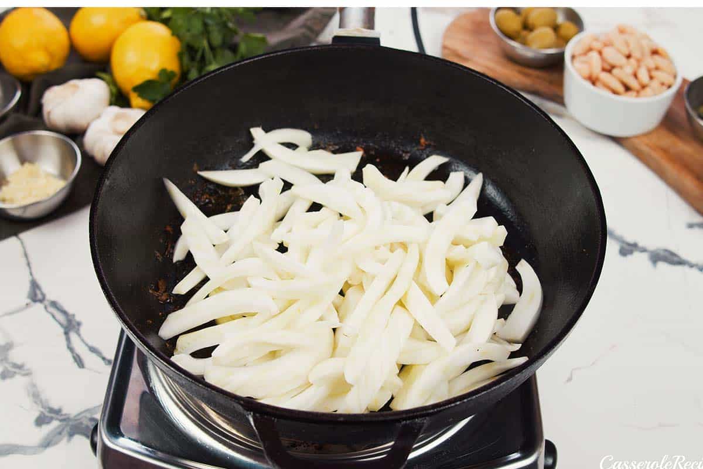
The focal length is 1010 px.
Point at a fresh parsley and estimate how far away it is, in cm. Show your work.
Pixel: (196, 46)
Opposite edges: (110, 92), (256, 8)
Size in pixels = √((256 - 110)² + (92 - 8)²) = 168 px
Real size ≈ 14.4 cm
Distance from the camera = focal length · real size / size in pixels = 1010 · 14.4 / 168 = 86.6 cm
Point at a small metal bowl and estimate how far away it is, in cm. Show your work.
Pixel: (530, 52)
Opposite edges: (500, 47), (583, 29)
Size in pixels = √((583 - 500)² + (47 - 29)²) = 85 px
Real size ≈ 7.5 cm
Distance from the camera = focal length · real size / size in pixels = 1010 · 7.5 / 85 = 89.1 cm
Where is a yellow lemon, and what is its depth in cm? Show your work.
Pixel: (143, 57)
Opposite edges: (122, 92), (163, 24)
Size in pixels = √((163 - 122)² + (92 - 24)²) = 79 px
Real size ≈ 6.7 cm
Distance from the camera = focal length · real size / size in pixels = 1010 · 6.7 / 79 = 85.7 cm
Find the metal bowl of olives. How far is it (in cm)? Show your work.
Pixel: (535, 33)
Opposite edges: (492, 29), (582, 30)
Size in pixels = √((582 - 492)² + (30 - 29)²) = 90 px
Real size ≈ 8.0 cm
Distance from the camera = focal length · real size / size in pixels = 1010 · 8.0 / 90 = 89.8 cm
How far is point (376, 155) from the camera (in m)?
0.804
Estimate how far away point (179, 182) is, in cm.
76.3
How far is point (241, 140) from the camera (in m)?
0.794
